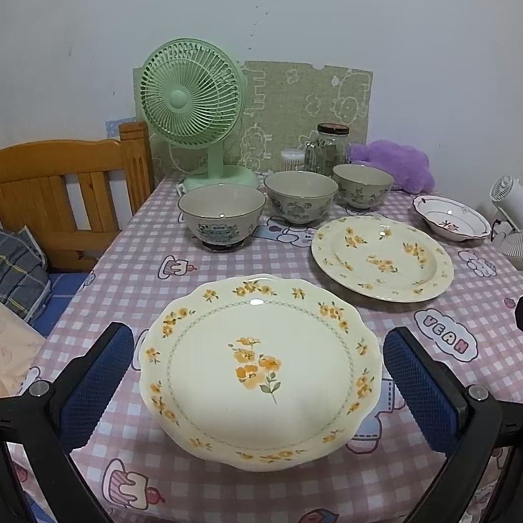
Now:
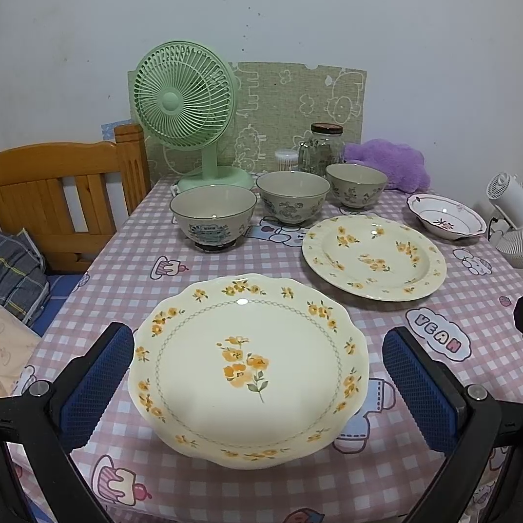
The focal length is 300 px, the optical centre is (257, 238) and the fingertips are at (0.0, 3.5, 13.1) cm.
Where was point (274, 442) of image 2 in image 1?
[289, 443]
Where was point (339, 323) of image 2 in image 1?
[350, 324]
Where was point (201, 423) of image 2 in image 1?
[214, 425]
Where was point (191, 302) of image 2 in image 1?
[202, 303]
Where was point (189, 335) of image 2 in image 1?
[199, 336]
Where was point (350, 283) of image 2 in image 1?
[360, 284]
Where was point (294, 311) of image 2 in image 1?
[305, 312]
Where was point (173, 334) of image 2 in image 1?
[183, 335]
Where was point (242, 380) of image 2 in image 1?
[254, 382]
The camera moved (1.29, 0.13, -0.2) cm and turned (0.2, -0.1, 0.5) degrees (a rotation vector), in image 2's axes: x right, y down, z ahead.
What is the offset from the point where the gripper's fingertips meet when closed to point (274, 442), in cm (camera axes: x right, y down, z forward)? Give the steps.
In image 1: (289, 443)
Lens distortion: too large to triangulate
Depth: about 19.1 cm
Right of the camera: about 1.3 cm
Down from the camera: about 15.6 cm
Offset = (right, down, depth) - fingertips = (1.3, 15.6, 19.1) - (0.0, 3.5, 13.1) = (1.3, 12.1, 6.0) cm
Between the fingers? no
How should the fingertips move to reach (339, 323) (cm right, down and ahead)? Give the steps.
In image 1: (350, 324)
Lens distortion: too large to triangulate
Depth: about 28.1 cm
Right of the camera: about 8.1 cm
Down from the camera: about 8.4 cm
Offset = (right, down, depth) - fingertips = (8.1, 8.4, 28.1) - (0.0, 3.5, 13.1) = (8.1, 4.9, 15.0) cm
Between the fingers? no
